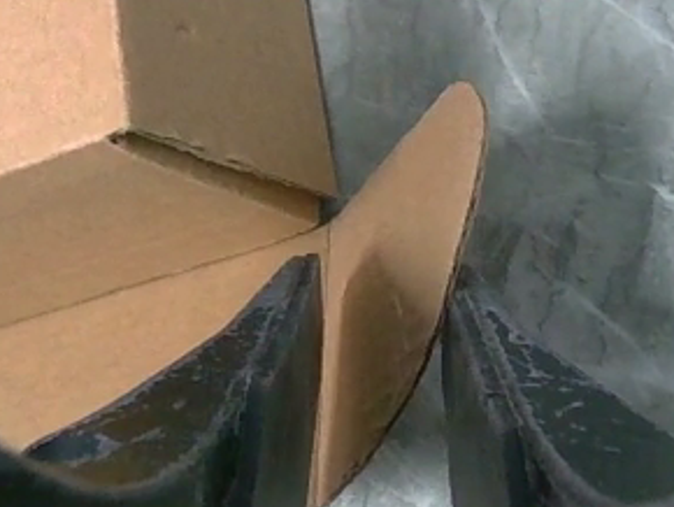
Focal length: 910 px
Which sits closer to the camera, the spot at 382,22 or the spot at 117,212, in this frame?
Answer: spot at 117,212
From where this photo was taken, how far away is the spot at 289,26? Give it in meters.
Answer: 0.177
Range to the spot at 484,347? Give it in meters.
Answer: 0.104
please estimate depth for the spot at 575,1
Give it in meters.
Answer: 0.163
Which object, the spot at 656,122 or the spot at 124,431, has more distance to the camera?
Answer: spot at 656,122
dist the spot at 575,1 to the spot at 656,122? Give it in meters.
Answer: 0.028
